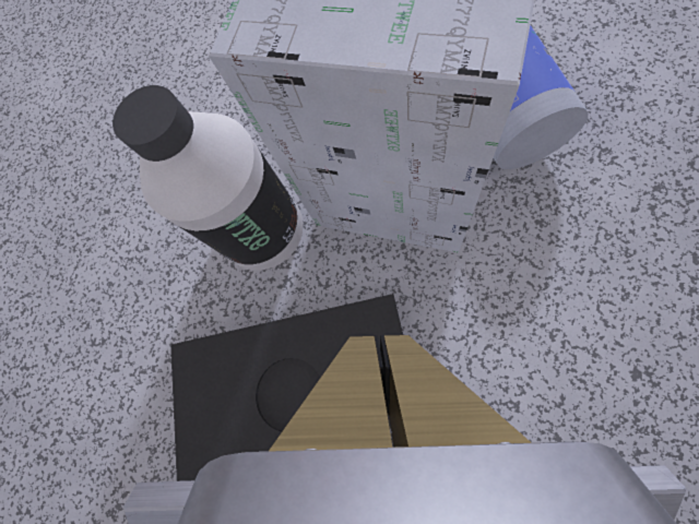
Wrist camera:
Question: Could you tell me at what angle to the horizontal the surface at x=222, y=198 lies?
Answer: Roughly 54 deg.

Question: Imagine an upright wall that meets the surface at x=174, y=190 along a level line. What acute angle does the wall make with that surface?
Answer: Roughly 36 deg.

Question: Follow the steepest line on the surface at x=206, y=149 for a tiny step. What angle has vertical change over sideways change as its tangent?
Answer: Roughly 54 deg.

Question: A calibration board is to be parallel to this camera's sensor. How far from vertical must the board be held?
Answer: Roughly 71 deg.

